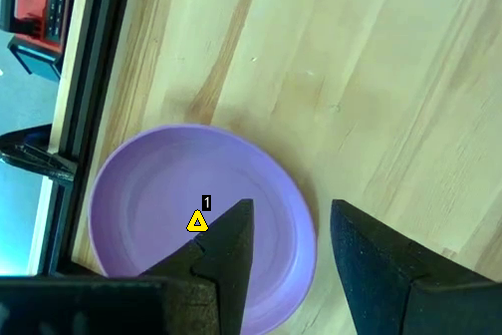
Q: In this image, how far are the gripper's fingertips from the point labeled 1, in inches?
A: 7.7 inches
